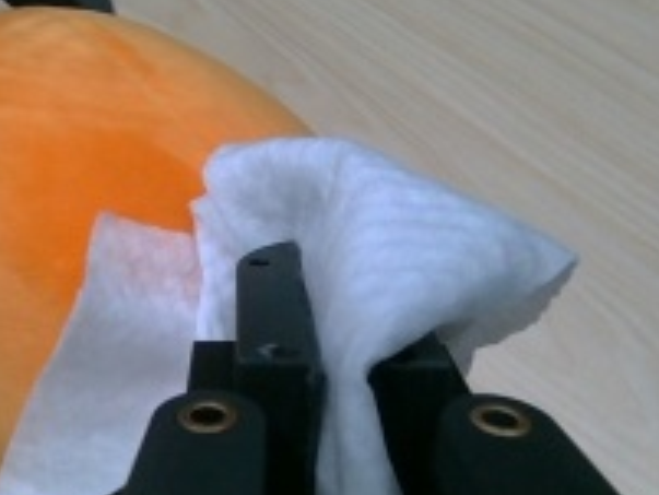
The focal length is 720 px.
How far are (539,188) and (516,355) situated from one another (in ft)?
0.23

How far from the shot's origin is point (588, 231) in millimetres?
250

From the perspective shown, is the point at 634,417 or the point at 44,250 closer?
the point at 44,250

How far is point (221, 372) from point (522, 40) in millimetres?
271

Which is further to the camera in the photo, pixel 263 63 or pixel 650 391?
pixel 263 63

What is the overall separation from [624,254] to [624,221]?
1.5 centimetres

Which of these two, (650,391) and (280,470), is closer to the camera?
(280,470)

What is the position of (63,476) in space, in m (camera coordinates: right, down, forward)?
(-0.039, 0.033, 0.099)

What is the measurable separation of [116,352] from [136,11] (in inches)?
10.68

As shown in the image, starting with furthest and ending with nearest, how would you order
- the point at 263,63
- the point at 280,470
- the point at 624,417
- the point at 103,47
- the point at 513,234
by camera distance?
the point at 263,63 → the point at 624,417 → the point at 103,47 → the point at 513,234 → the point at 280,470

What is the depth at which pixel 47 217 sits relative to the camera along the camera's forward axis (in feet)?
0.39

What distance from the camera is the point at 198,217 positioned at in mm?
116

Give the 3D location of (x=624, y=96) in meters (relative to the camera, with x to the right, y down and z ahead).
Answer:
(0.113, -0.059, 0.293)

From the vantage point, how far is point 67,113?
12.4 cm

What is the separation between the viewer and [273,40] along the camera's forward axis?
0.32 m

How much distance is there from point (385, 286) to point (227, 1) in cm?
28.4

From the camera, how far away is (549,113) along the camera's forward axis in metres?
0.29

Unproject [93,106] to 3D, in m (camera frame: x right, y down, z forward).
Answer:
(-0.042, -0.025, 0.123)

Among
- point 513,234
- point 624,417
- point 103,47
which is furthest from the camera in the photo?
point 624,417

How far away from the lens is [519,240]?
0.10 m

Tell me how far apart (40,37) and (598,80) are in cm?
23.1

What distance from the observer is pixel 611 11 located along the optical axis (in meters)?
0.33

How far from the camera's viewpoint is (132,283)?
10.7cm
